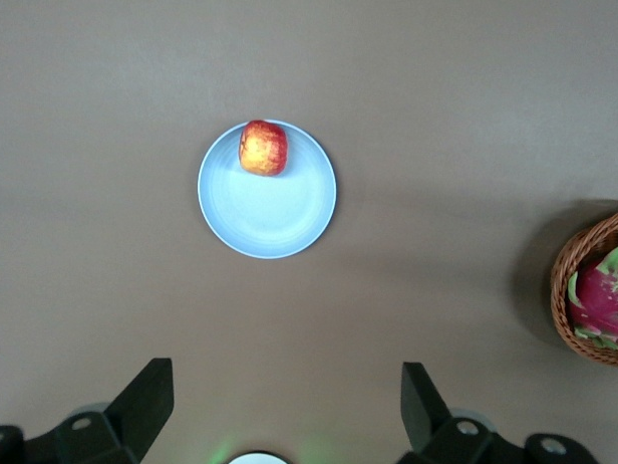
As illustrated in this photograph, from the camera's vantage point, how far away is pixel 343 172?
58.4 cm

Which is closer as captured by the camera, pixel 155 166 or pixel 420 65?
pixel 420 65

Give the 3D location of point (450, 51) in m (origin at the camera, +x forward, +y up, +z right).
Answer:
(0.543, 0.252, 0.199)

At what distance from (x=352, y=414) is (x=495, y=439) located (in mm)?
632

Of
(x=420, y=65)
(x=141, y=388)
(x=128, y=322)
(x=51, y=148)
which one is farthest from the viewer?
(x=128, y=322)

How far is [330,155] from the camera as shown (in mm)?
579

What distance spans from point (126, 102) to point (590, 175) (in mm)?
695

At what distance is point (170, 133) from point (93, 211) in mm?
177

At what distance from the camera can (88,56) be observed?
1.833 ft

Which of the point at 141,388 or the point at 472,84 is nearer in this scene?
the point at 141,388

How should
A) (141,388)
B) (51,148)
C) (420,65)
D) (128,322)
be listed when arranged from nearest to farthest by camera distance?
(141,388), (420,65), (51,148), (128,322)

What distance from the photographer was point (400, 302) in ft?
2.056

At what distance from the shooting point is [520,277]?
0.612m

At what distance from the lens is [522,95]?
0.553 metres

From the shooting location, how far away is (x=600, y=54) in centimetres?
53.9

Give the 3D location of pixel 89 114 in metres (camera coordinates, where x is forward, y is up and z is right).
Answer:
(0.576, 0.173, -0.324)

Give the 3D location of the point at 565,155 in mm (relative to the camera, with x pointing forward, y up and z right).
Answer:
(569, 114, 379)

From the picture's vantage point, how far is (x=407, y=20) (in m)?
0.536

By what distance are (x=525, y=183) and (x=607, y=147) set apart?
125 millimetres

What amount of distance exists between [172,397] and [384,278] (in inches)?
19.68

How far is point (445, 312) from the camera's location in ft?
2.061

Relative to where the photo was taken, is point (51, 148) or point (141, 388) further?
point (51, 148)

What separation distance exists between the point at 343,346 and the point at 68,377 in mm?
484
